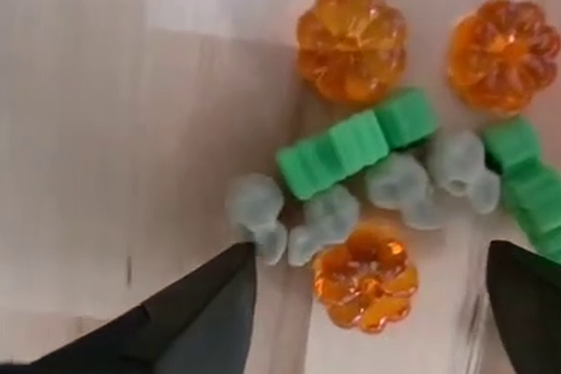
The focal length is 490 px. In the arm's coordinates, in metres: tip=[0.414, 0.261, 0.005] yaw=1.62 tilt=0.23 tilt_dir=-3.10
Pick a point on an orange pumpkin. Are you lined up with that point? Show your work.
Orange pumpkin: at (364, 279)
Spot straight below the gripper: (380, 258)
Offset right in the image ~ -0.004 m
Offset up in the image ~ -0.005 m
Image right, in the arm's axes = (cos(yaw), sin(yaw)) = (cos(1.62), sin(1.62)) = (-0.049, 0.999)
Image up, in the arm's axes = (-sin(yaw), cos(yaw)) = (-0.999, -0.049)
Move = offset right * image right + offset up * image up = -0.004 * (-0.049, 0.999) + (-0.005) * (-0.999, -0.049) = (0.005, -0.004) m
Target = tip + move = (0.414, 0.261) + (0.005, -0.004) = (0.419, 0.257) m
Distance to move = sqrt(0.005**2 + (-0.004)**2) = 0.006 m
Lined up (within 0.02 m)? 0.006 < 0.02, so yes
